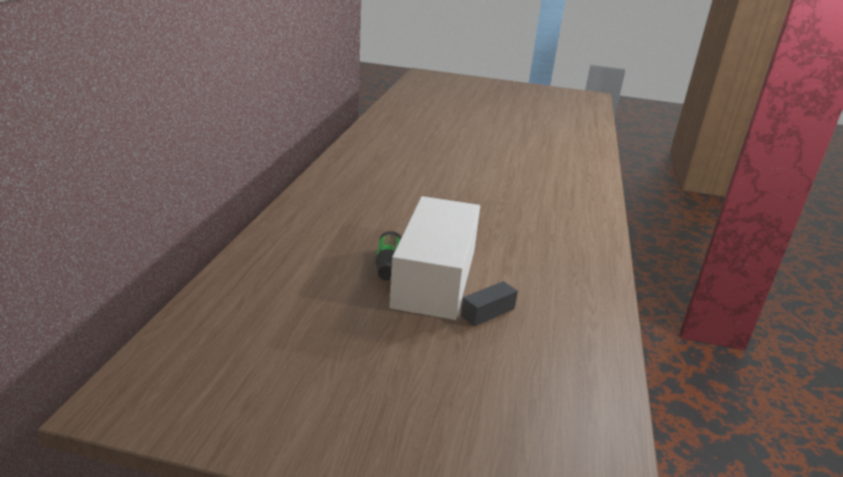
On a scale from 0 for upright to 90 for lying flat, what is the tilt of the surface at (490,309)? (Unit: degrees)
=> 0
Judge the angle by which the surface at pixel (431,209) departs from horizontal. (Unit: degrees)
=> 0
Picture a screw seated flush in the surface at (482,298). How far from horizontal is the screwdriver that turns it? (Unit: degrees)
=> 89
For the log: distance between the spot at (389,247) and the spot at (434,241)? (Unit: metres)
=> 0.113
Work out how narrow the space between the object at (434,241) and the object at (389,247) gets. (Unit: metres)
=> 0.008
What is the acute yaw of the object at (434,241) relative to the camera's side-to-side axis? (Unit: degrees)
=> 79
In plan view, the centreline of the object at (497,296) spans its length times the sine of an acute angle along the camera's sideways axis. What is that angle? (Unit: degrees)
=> 50
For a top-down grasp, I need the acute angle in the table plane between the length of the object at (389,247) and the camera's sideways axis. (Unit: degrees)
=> 88
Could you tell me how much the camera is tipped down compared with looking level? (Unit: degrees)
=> 29
